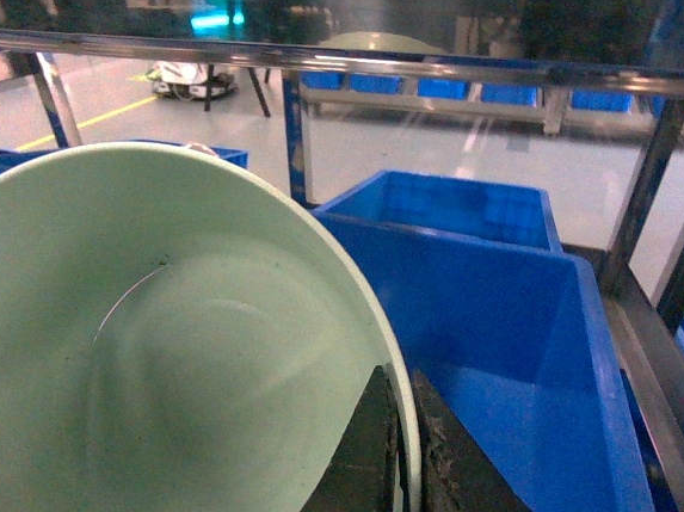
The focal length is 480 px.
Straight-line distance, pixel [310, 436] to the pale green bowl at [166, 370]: 4.7 cm.
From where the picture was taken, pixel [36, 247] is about 11.6 cm away.
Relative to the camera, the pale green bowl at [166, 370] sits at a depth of 13.5 cm.
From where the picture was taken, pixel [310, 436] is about 11.9 cm away.
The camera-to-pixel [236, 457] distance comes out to 12.8 cm.
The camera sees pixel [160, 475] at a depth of 13.1 cm.
